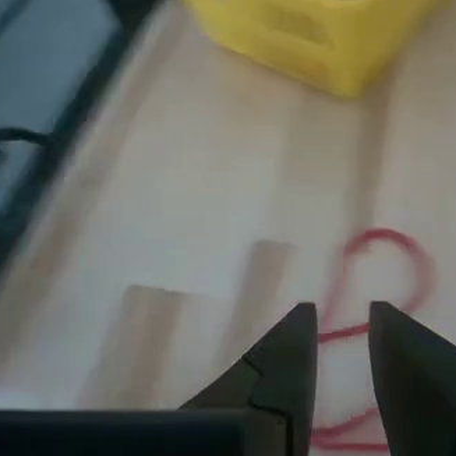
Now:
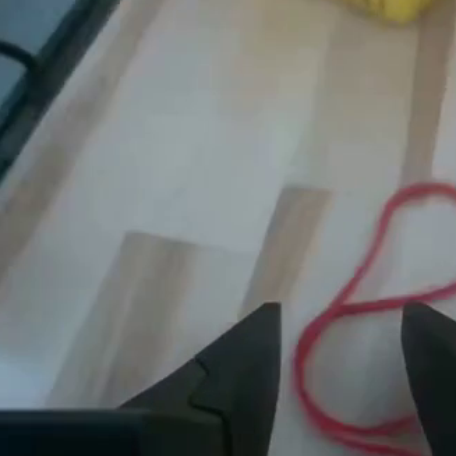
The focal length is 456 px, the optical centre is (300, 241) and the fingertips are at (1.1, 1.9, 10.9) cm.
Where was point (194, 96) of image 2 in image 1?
[180, 166]
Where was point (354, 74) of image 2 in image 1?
[310, 141]
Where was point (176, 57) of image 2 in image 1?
[165, 132]
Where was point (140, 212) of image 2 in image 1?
[137, 268]
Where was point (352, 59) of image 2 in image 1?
[308, 129]
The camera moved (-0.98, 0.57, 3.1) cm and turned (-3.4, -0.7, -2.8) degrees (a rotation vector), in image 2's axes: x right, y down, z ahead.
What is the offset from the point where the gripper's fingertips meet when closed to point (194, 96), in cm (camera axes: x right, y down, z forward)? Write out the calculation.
In image 1: (180, 166)
Lens distortion: small
Without the rotation = (180, 166) rotated by (3.4, 0.7, 2.8) degrees = (189, 132)
Parallax in y = 132 − 96 = 36 px
Pixels from centre = 132 − 241 = -109 px
Depth = (focal length × move down − pixels from centre × move ahead) / parallax = (456 × 0.57 − (-109) × 3.1) / 36 = (259.92 − (-337.9)) / 36 = 597.82 / 36 = 16.6 cm
Right of the camera = (x − centre x) × depth / focal length = (194 − 300) × 16.6 / 456 = -3.9 cm
Down from the camera = (y − centre y) × depth / focal length = (96 − 241) × 16.6 / 456 = -5.3 cm
Offset = (right, down, depth) − fingertips = (-3.9, -5.3, 16.6) − (1.1, 1.9, 10.9) = (-5.0, -7.2, 5.7) cm
If I closed now, would that point be between the fingertips? no
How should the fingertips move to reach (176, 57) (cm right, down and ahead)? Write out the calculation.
In image 1: (165, 132)
Lens distortion: small
Without the rotation = (165, 132) rotated by (3.4, 0.7, 2.8) degrees = (175, 97)
Parallax in y = 97 − 57 = 40 px
Pixels from centre = 97 − 241 = -144 px
Depth = (focal length × move down − pixels from centre × move ahead) / parallax = (456 × 0.57 − (-144) × 3.1) / 40 = (259.92 − (-446.4)) / 40 = 706.32 / 40 = 17.7 cm
Right of the camera = (x − centre x) × depth / focal length = (176 − 300) × 17.7 / 456 = -4.8 cm
Down from the camera = (y − centre y) × depth / focal length = (57 − 241) × 17.7 / 456 = -7.1 cm
Offset = (right, down, depth) − fingertips = (-4.8, -7.1, 17.7) − (1.1, 1.9, 10.9) = (-5.9, -9.0, 6.8) cm
If I closed now, would that point be between the fingertips? no
